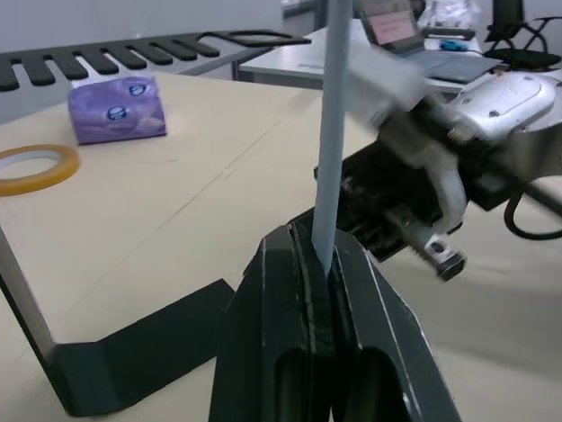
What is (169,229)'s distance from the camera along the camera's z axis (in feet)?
1.07

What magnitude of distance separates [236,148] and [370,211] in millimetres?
310

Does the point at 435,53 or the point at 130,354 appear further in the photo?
the point at 435,53

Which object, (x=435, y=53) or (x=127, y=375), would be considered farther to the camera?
(x=435, y=53)

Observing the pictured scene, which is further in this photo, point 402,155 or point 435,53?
point 435,53

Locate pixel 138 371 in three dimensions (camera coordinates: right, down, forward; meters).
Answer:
(-0.085, 0.095, 0.207)

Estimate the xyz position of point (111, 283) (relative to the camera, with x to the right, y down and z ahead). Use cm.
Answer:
(-13.0, 5.6, 26.7)

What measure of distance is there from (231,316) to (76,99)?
50.1cm

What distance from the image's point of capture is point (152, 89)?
484 millimetres

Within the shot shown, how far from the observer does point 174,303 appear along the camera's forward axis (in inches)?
9.84

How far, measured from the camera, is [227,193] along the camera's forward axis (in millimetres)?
381

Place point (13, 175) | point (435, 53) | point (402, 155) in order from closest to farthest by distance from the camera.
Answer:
point (402, 155) → point (13, 175) → point (435, 53)

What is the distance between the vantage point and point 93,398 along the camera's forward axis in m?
0.19

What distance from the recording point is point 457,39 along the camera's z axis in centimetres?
112.3

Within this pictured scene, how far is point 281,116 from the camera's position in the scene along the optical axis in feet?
1.90

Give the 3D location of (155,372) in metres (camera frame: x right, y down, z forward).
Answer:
(-0.075, 0.096, 0.207)

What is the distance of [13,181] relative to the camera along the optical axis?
37.9cm

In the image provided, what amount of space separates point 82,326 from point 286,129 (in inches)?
15.35

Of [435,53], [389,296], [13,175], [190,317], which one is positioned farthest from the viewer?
[435,53]

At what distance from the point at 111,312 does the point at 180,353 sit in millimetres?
64

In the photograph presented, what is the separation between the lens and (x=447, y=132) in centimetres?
16.8

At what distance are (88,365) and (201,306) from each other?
0.08 m

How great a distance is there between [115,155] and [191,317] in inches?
11.87
